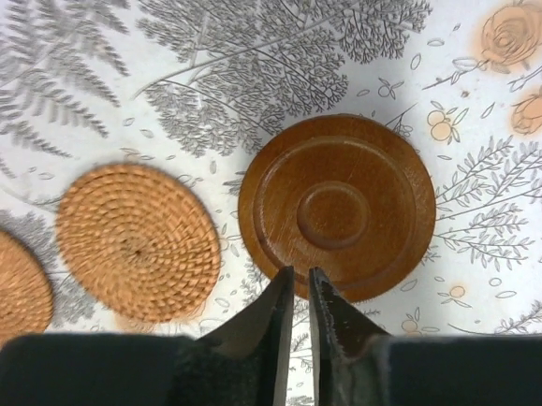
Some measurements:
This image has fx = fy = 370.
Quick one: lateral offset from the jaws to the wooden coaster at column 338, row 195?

0.8 inches right

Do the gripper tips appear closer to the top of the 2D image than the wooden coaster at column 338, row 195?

no

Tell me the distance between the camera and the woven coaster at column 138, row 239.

8.9 inches

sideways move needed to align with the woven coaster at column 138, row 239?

4.0 inches left

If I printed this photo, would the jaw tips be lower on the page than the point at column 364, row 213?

yes

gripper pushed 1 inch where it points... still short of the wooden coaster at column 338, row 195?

yes

